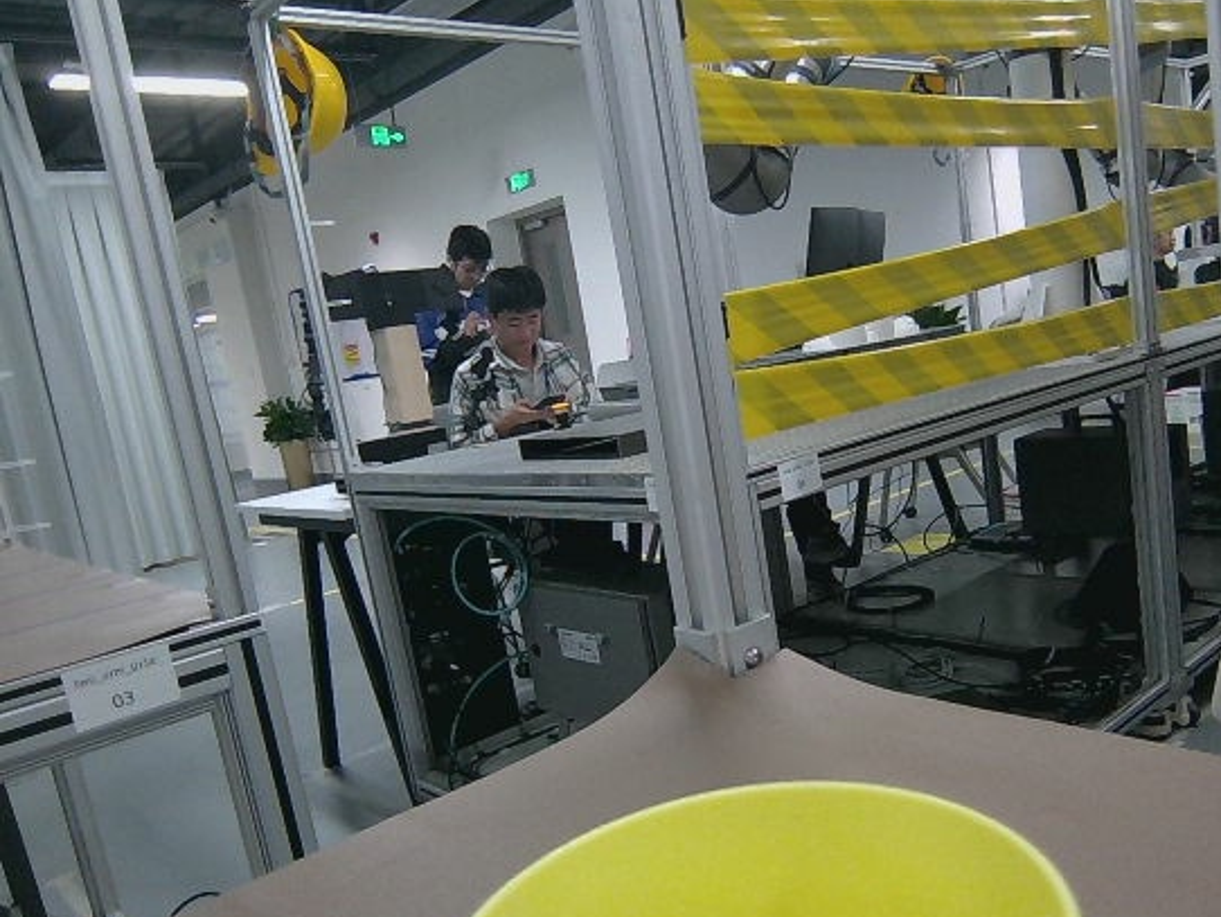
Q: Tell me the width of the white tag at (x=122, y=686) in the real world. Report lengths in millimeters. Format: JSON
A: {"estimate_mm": 51}
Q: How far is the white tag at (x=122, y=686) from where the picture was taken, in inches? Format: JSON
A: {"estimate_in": 33.9}
